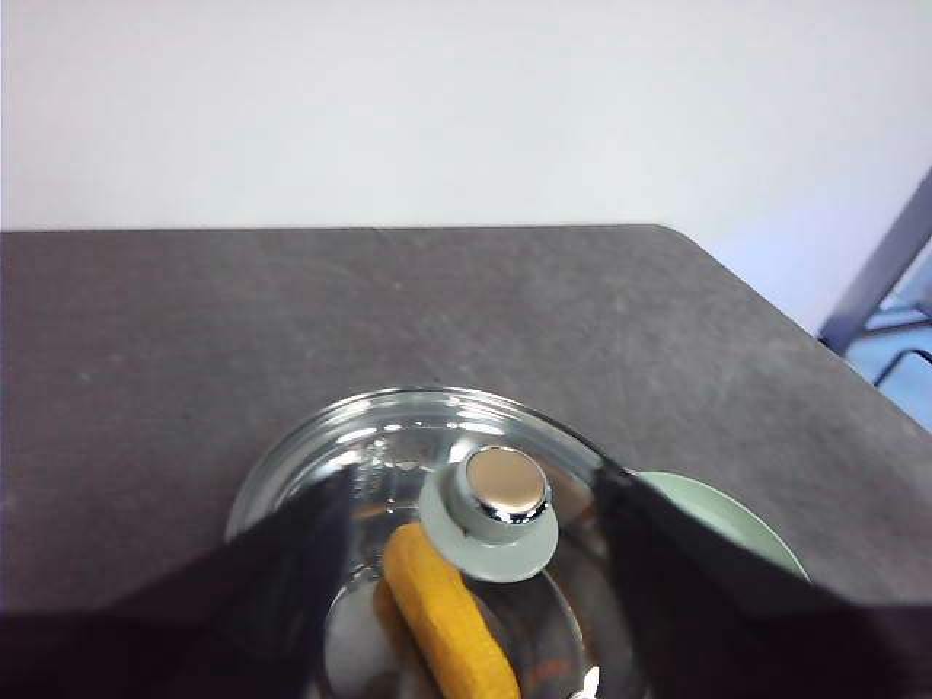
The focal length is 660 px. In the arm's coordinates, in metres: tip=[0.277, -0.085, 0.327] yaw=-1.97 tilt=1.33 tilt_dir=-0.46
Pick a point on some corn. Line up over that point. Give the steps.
Corn: pixel (444, 621)
Going straight down, the gripper lands: below the picture
Offset right in the picture ≈ 0.033 m
Offset up in the picture ≈ 0.099 m
Picture right, in the arm's axes = (cos(yaw), sin(yaw)) = (cos(-1.97), sin(-1.97)) = (-0.389, -0.921)
Picture up, in the arm's axes = (-sin(yaw), cos(yaw)) = (0.921, -0.389)
Move = offset right · picture right + offset up · picture up = 0.033 · (-0.389, -0.921) + 0.099 · (0.921, -0.389) = (0.078, -0.069) m
Target = tip + move = (0.277, -0.085) + (0.078, -0.069) = (0.355, -0.154) m
Length of the move = √(0.078² + (-0.069)²) = 0.104 m
Already lined up (within 0.02 m)? 0.104 ≥ 0.02, so no
